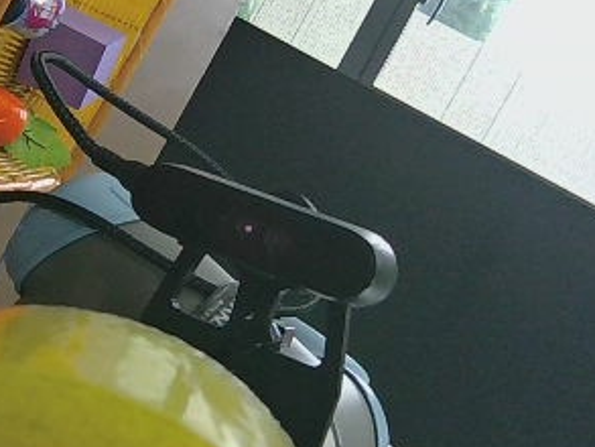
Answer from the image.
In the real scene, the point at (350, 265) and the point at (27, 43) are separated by 0.548 m, point to point.
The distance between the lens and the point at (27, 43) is 0.747 m.
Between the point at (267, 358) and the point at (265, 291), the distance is 0.025 m.
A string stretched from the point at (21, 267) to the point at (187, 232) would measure 0.151 m.
